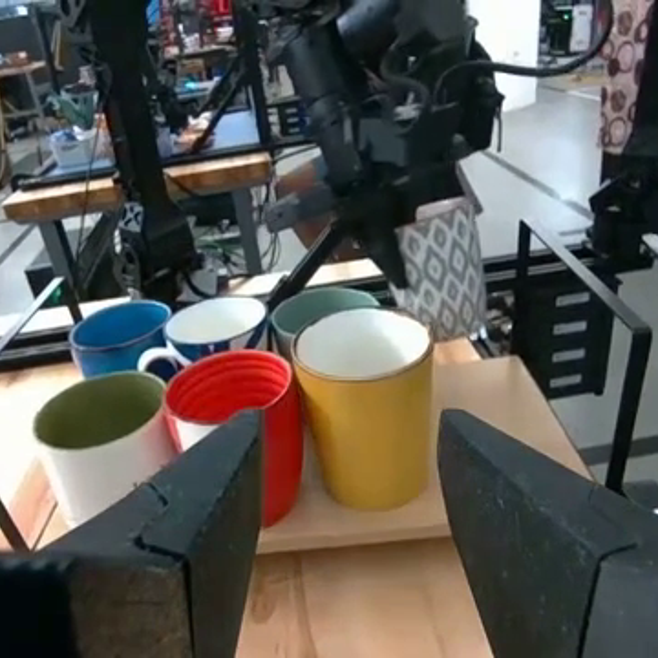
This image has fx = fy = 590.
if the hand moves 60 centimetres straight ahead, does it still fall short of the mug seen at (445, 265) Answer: no
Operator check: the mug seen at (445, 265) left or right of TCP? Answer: right
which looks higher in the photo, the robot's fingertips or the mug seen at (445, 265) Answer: the mug seen at (445, 265)
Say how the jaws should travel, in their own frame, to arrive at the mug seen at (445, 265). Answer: 9.9 centimetres right / 5.4 centimetres down / 36.5 centimetres forward
